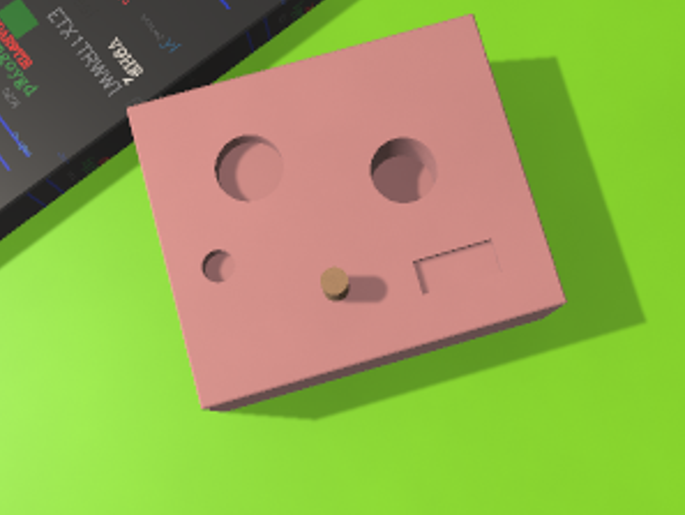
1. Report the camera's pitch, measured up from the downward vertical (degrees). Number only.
9
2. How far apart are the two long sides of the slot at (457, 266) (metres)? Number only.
0.01
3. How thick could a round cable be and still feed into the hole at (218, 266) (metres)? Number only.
0.01
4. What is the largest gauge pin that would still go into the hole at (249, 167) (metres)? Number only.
0.02
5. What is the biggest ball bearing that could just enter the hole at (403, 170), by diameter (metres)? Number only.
0.02
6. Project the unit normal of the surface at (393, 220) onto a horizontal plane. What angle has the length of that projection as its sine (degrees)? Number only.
0
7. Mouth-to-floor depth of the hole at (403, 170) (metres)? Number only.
0.02
